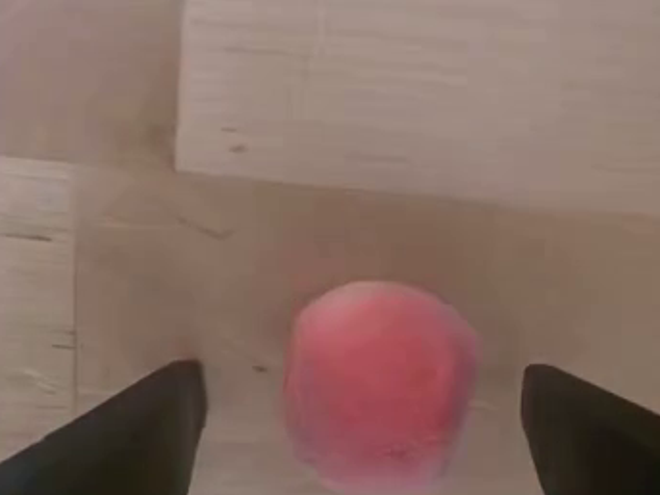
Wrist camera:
point (x=510, y=18) distance from lens	110 millimetres
point (x=366, y=424) distance from lens	96 millimetres
point (x=558, y=299) distance from lens	118 millimetres
point (x=270, y=27) distance from lens	105 millimetres
point (x=195, y=27) distance from lens	104 millimetres
point (x=443, y=27) distance from lens	108 millimetres
